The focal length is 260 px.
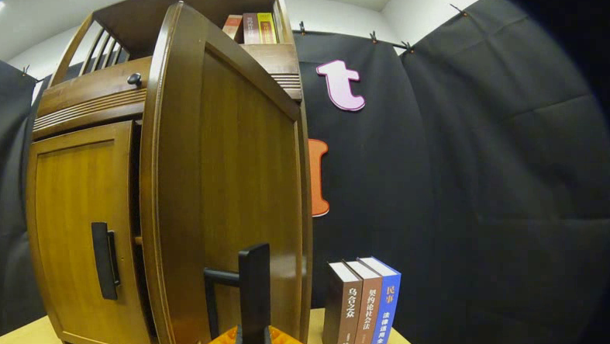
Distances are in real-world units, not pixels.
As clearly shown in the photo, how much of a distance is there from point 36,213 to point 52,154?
0.149 m

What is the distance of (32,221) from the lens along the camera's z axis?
257 millimetres

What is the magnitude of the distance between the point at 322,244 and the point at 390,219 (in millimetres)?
291

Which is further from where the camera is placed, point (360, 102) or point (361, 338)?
point (360, 102)

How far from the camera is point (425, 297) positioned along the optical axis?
2.794 feet

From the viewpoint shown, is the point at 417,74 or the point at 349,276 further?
the point at 417,74

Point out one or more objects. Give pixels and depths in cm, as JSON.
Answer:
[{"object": "shoe cabinet", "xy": [87, 105], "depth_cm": 32.4}]

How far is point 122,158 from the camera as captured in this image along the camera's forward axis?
32.5 centimetres

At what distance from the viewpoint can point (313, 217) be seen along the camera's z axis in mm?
892

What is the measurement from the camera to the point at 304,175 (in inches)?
15.21

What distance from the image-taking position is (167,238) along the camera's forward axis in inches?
4.85

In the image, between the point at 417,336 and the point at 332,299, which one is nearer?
the point at 332,299

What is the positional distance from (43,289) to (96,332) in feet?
0.553

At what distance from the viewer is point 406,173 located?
0.963m

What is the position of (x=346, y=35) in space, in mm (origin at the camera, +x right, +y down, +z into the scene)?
(267, -827, 1129)

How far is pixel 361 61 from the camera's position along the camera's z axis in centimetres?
107.8

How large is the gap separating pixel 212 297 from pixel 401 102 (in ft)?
3.726

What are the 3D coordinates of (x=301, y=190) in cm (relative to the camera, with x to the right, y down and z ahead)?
(-0.5, 3.3, 38.4)
